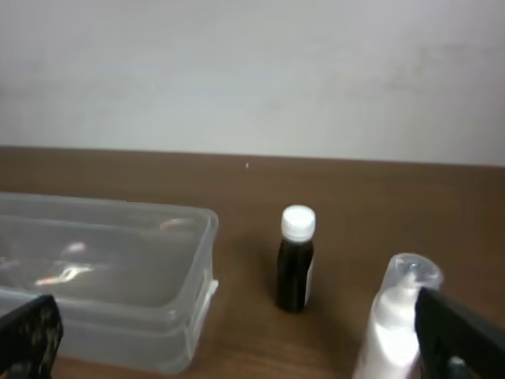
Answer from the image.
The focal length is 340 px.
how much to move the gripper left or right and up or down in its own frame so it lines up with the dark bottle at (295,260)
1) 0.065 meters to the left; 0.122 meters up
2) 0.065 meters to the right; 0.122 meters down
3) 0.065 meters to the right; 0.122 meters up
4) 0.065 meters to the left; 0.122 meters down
2
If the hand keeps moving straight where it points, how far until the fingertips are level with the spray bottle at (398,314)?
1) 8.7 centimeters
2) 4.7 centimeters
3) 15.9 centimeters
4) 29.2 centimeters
1
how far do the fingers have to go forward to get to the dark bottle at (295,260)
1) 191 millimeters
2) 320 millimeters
1
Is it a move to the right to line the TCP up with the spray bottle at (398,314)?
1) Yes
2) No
1
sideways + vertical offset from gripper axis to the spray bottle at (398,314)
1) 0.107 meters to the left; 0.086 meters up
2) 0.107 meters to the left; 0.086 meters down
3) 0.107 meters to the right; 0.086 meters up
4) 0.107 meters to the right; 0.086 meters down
4
